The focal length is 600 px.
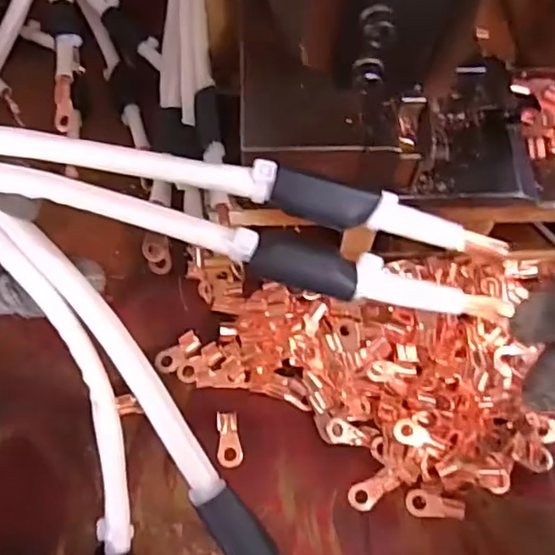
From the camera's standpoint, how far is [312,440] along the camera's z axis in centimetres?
28.9

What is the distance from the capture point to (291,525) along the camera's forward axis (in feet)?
0.901

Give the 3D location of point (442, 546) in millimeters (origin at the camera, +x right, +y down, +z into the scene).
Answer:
(73, 120, 273)

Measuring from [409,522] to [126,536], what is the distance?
0.466 feet

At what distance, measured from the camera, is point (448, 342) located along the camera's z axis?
0.297 metres

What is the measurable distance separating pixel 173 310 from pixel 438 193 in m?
0.146

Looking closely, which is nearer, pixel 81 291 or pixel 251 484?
pixel 81 291

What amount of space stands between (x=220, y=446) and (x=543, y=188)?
19.3 centimetres

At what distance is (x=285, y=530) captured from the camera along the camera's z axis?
27.4cm

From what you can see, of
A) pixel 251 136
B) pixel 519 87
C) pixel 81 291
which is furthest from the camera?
pixel 519 87

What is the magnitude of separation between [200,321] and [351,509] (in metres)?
0.118

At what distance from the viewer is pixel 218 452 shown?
0.285 metres

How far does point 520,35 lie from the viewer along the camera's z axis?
382 millimetres

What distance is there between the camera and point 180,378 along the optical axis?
30.1cm

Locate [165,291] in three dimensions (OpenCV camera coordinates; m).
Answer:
(-0.062, 0.008, 0.321)

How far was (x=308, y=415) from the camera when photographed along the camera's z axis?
293 mm

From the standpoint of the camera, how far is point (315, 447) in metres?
0.288

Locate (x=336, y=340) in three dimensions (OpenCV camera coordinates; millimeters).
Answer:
(28, 31, 299)

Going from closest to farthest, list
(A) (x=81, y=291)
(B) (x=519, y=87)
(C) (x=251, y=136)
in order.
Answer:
(A) (x=81, y=291), (C) (x=251, y=136), (B) (x=519, y=87)

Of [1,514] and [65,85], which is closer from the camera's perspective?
[1,514]

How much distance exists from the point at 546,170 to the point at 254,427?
0.603 ft

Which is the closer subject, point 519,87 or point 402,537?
point 402,537

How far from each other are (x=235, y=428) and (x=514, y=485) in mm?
133
